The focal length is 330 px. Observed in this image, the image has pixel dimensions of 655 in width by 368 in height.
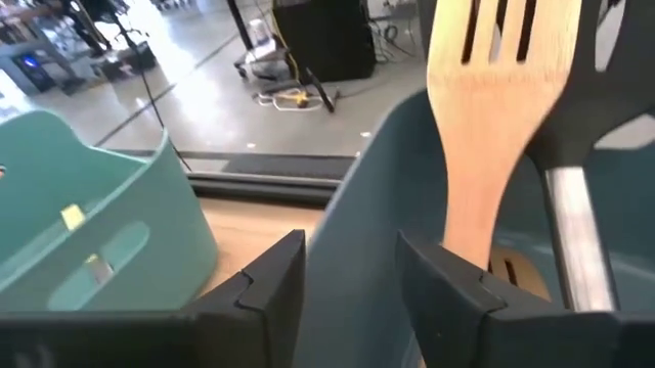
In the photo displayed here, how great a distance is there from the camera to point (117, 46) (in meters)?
3.955

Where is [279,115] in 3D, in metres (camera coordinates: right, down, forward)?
(-0.305, -0.485, 2.260)

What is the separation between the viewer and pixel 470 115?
14.7cm

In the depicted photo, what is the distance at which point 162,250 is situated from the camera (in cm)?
22.0

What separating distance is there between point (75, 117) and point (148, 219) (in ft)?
12.733

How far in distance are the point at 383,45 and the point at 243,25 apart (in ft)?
4.118

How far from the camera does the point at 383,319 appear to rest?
0.178 metres

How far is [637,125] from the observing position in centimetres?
16.4

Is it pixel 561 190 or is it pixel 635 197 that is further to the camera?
pixel 635 197

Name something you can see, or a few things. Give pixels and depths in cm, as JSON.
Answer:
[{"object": "black slotted spatula", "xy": [614, 102], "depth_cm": 15.0}, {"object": "wooden slotted spatula", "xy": [493, 93], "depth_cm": 14.2}]

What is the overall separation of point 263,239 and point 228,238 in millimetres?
36

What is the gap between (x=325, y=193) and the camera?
29.8 cm

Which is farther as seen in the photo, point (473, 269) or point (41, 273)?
point (41, 273)

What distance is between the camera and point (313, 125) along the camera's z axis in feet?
6.767

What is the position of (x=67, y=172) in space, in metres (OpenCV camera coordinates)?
(-0.290, -0.016, 0.370)

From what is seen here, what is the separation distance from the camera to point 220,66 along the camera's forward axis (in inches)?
127.73

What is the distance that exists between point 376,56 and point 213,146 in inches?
51.34

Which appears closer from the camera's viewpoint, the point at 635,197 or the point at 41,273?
the point at 41,273
